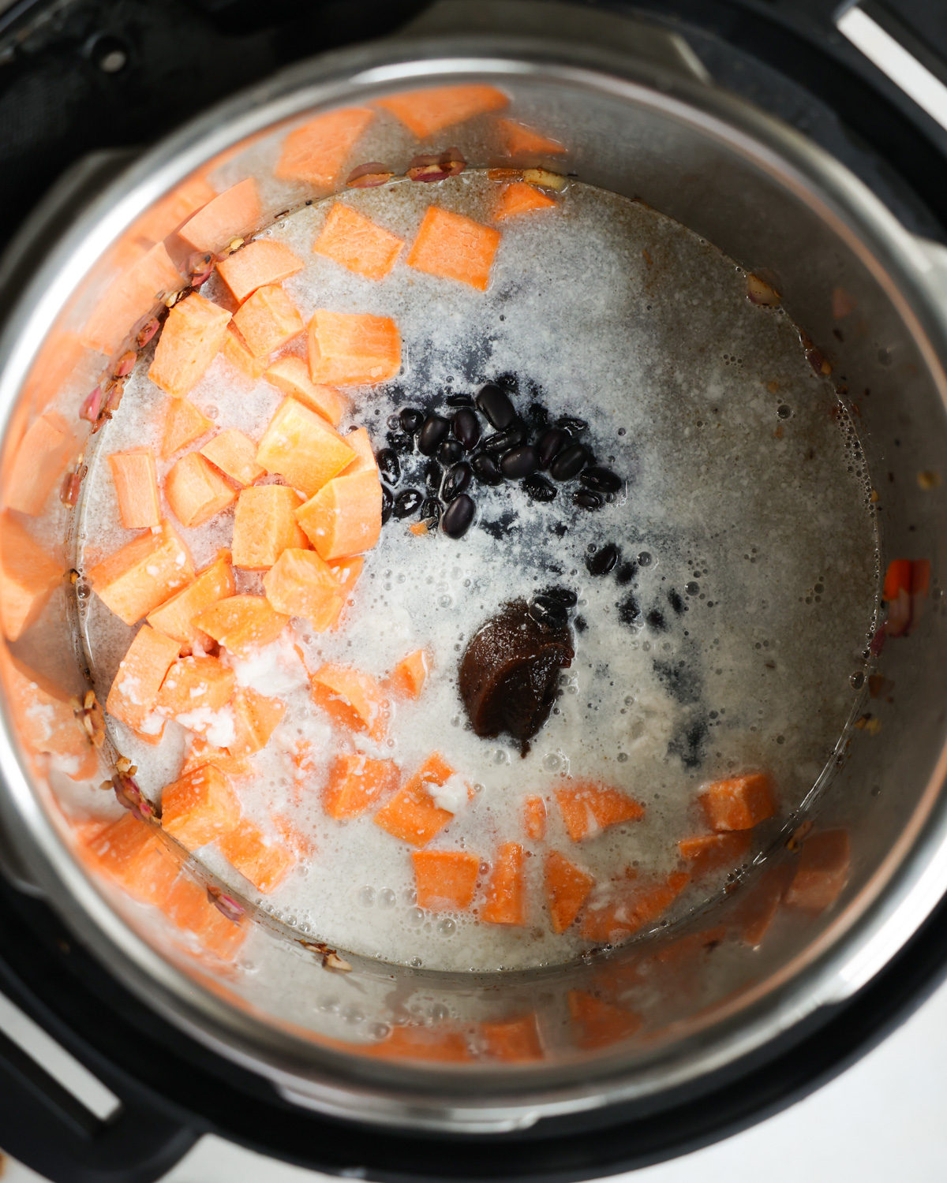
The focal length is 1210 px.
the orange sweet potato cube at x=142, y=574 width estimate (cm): 1.8
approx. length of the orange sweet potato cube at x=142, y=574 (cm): 2.6
